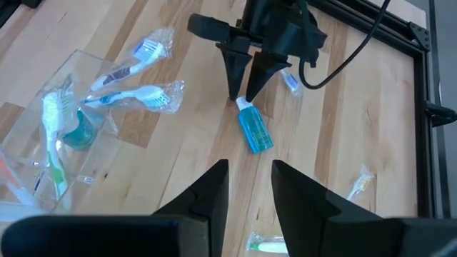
A grasp on the short teal bottle requires a jaw opening of about 3.7 cm.
The distance between the lens and the short teal bottle is 35.2 cm.
The estimate for the length of the short teal bottle is 9.2 cm.
